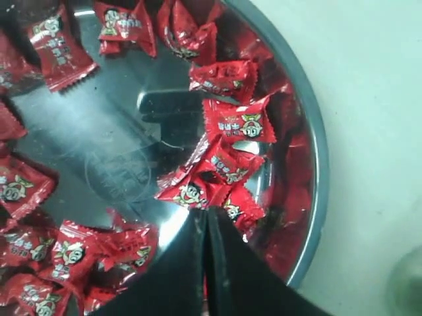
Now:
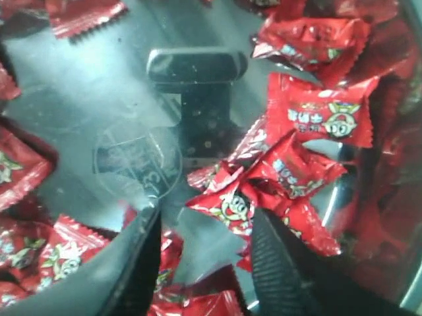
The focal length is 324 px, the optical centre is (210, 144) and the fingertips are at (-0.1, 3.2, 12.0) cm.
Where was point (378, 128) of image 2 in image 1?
[279, 129]
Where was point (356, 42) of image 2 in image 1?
[251, 74]
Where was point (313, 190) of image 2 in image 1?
[243, 176]
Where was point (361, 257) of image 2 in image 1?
[288, 223]
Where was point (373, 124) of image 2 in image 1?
[273, 126]
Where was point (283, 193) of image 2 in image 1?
[223, 181]
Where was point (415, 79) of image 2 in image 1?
[294, 95]
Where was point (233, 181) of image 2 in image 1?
[186, 175]
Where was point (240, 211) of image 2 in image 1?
[194, 196]
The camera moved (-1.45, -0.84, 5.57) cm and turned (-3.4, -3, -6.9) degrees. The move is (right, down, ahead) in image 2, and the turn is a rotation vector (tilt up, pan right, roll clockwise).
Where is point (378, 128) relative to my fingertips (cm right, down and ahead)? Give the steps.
Match in image 1: (279, 129)
Lens distortion: small
With the camera's turn undone = (279, 129) rotated by (3.4, 3, 6.9) degrees = (300, 119)
Disparity in x = 300 - 378 = -78 px
Pixels from centre = 300 - 210 = 90 px
Depth = (focal length · move right - pixels from centre · move ahead) / disparity = (324 · (-1.45) - 90 · 5.57) / (-78) = (-469.8 - 501.3) / (-78) = -971.1 / (-78) = 12.5 cm
Right of the camera = (x - centre x) · depth / focal length = (378 - 210) · 12.5 / 324 = 6.5 cm
Down from the camera = (y - centre y) · depth / focal length = (128 - 144) · 12.5 / 324 = -0.6 cm
Offset = (right, down, depth) - fingertips = (6.5, -0.6, 12.5) - (-0.1, 3.2, 12.0) = (6.6, -3.8, 0.5) cm
Would the fingertips close on that exact spot? no
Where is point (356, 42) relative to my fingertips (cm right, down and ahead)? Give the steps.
Match in image 1: (251, 74)
Lens distortion: small
With the camera's turn undone = (251, 74) rotated by (3.4, 3, 6.9) degrees = (279, 60)
Disparity in x = 279 - 356 = -77 px
Pixels from centre = 279 - 210 = 69 px
Depth = (focal length · move right - pixels from centre · move ahead) / disparity = (324 · (-1.45) - 69 · 5.57) / (-77) = (-469.8 - 384.33) / (-77) = -854.13 / (-77) = 11.1 cm
Right of the camera = (x - centre x) · depth / focal length = (356 - 210) · 11.1 / 324 = 5.0 cm
Down from the camera = (y - centre y) · depth / focal length = (42 - 144) · 11.1 / 324 = -3.5 cm
Offset = (right, down, depth) - fingertips = (5.0, -3.5, 11.1) - (-0.1, 3.2, 12.0) = (5.1, -6.7, -0.9) cm
Would the fingertips close on that exact spot? no
